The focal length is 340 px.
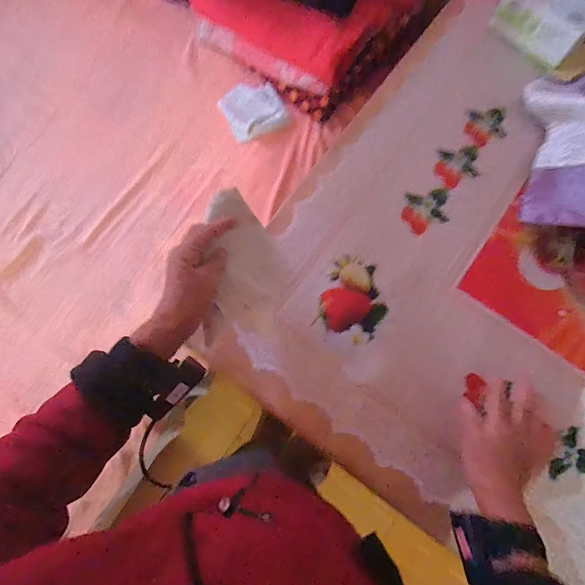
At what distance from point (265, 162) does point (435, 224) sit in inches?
18.91

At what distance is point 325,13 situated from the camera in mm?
688

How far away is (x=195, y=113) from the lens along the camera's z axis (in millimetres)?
894

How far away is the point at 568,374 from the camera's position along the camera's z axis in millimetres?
478

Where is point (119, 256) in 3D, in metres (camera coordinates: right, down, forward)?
(-0.410, -0.086, 0.817)

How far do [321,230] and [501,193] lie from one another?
28.7cm

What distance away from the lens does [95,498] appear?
1.106ft

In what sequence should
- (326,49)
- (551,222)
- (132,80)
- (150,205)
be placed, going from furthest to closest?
(132,80), (150,205), (326,49), (551,222)

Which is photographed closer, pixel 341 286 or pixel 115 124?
pixel 341 286

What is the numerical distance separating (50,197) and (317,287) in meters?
0.74

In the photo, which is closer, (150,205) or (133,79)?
(150,205)

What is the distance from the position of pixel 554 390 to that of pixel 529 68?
0.53 meters

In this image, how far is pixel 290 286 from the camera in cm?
49.8

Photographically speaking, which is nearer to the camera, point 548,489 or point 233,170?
point 548,489

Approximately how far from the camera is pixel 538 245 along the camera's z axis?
0.53 metres

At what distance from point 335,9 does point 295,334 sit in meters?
0.66

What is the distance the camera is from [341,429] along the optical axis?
462 mm

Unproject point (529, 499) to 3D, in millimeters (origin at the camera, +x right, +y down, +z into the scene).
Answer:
(302, 264, 439)

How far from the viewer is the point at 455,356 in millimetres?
484

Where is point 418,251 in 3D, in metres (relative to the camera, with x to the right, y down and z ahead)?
(0.190, -0.061, 0.520)

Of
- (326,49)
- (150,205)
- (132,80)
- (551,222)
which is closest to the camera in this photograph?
(551,222)

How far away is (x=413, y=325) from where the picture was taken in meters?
0.50

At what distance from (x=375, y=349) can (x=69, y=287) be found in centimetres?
72.2
